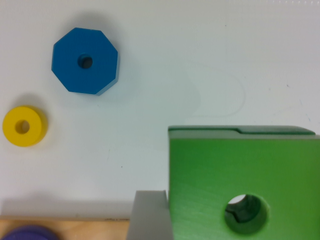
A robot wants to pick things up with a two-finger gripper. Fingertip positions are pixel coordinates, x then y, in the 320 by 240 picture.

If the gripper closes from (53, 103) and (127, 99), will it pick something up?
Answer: No

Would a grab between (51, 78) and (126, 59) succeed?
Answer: Yes

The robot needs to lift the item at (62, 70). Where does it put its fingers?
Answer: [[64, 94], [113, 34]]

